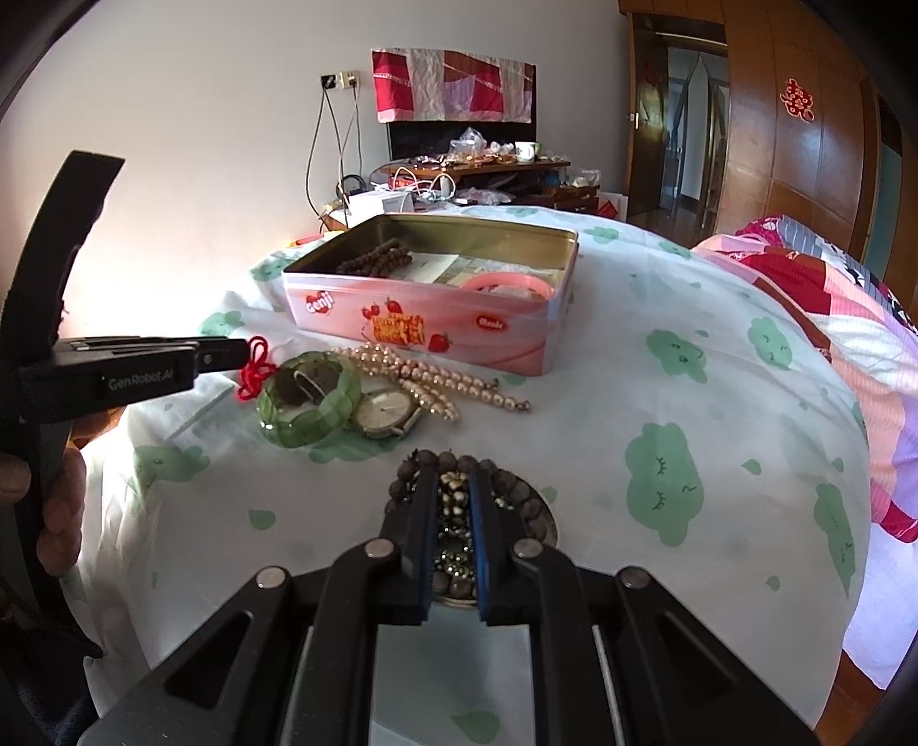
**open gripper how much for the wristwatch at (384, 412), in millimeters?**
36mm

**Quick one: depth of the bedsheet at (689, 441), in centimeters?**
15.1cm

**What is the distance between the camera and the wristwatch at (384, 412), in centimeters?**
17.1cm

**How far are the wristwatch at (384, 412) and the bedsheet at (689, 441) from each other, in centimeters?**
16.0cm

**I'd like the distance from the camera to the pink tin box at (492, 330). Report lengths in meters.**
0.188m

